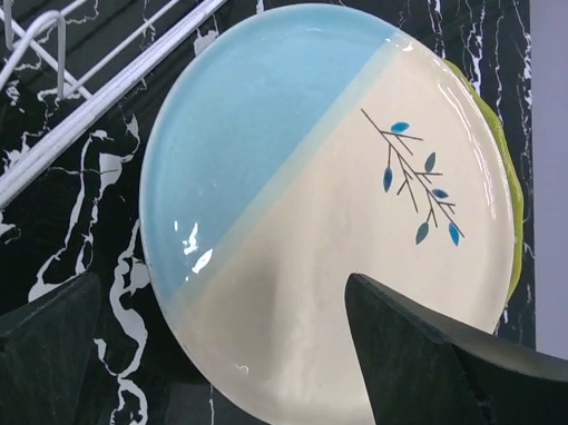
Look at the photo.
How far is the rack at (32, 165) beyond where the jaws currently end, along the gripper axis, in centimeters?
8.8
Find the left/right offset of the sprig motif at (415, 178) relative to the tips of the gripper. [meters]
0.103 right
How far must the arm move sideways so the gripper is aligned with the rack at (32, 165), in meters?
0.097 left
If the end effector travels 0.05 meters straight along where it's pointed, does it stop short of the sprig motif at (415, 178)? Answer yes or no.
Yes.
